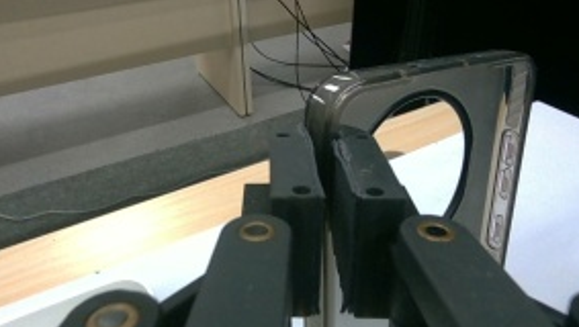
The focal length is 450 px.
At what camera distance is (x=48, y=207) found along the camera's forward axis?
1.474 m

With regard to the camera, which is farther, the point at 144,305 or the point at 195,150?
the point at 195,150

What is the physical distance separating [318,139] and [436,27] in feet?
4.722

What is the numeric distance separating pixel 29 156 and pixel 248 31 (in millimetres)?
989

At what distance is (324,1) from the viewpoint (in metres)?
1.747

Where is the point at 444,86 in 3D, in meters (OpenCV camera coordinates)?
(0.040, -0.020, 0.113)

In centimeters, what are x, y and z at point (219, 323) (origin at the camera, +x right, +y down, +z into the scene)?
(-0.8, 1.9, 5.3)

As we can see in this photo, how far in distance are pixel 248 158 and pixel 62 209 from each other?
652mm

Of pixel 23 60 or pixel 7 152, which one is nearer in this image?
pixel 23 60

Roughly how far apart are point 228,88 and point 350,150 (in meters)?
1.899

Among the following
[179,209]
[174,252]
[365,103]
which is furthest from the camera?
[179,209]

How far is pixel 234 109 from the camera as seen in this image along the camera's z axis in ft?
6.412

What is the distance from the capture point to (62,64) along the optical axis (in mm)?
1466

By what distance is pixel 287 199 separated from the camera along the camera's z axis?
0.078m

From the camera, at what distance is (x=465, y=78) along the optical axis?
0.112 m

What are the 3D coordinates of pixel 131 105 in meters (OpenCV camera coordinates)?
(-0.727, -0.270, 2.024)

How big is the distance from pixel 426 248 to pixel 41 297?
400 millimetres

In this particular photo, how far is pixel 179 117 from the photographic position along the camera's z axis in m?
1.927

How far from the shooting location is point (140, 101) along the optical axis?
2.058 m

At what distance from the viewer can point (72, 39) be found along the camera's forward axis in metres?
1.433

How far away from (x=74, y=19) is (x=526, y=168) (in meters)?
1.403

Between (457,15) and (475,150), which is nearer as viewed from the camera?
(475,150)

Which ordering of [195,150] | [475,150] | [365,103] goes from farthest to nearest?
[195,150] > [475,150] > [365,103]
